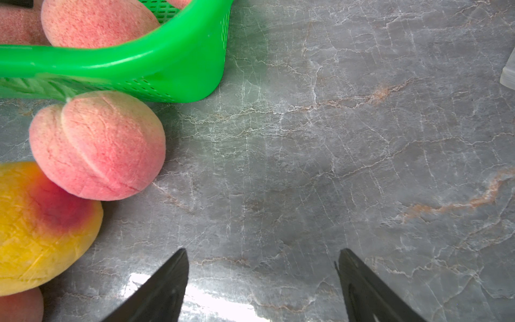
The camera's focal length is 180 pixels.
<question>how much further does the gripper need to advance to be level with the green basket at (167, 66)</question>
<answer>Approximately 3.5 cm.</answer>
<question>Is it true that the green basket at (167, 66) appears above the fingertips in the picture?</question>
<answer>Yes.</answer>
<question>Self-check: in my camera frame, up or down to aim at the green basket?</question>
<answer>That's a move up.</answer>
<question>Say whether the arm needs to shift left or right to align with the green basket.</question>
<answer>The green basket? left.</answer>
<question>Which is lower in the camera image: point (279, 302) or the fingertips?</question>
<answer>In the camera image, point (279, 302) appears lower than the fingertips.</answer>
